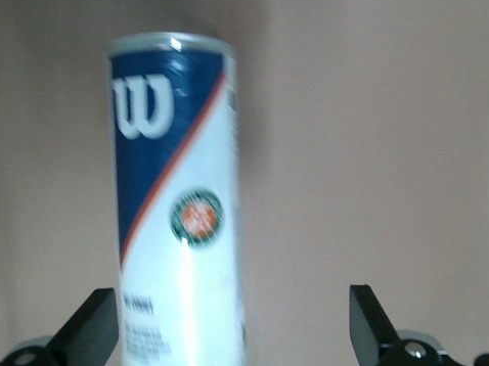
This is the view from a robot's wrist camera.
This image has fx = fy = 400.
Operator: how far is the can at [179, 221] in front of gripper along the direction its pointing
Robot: 24 mm along the approach axis.
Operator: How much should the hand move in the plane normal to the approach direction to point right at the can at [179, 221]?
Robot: It's 27 mm to the left and 24 mm up.
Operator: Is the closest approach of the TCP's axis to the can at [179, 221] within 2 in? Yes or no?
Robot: yes
